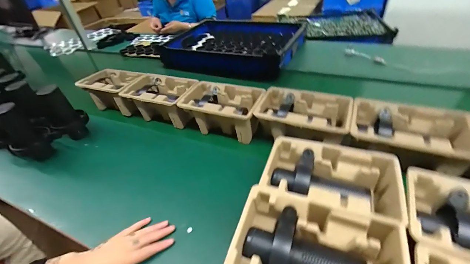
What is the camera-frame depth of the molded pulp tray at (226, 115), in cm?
70.7
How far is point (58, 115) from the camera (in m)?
0.642
